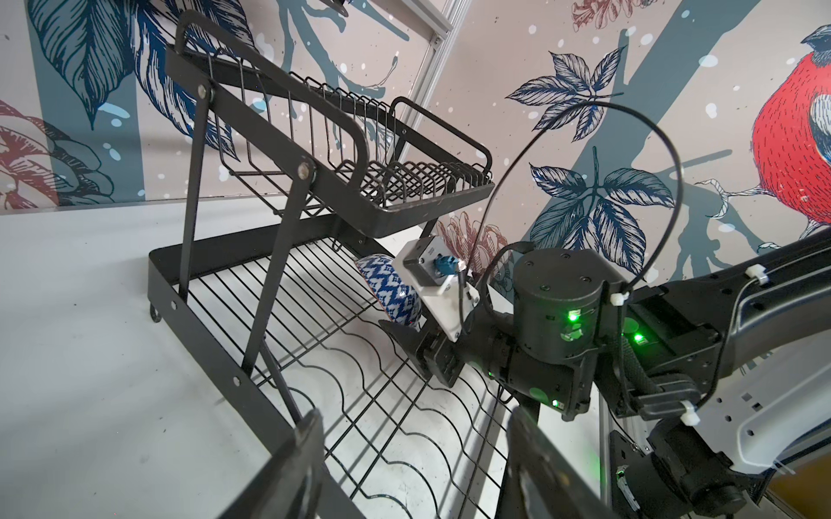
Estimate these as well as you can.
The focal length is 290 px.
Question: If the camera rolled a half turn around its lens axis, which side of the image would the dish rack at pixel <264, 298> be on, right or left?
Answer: right

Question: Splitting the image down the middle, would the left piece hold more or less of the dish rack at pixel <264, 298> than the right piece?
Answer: more

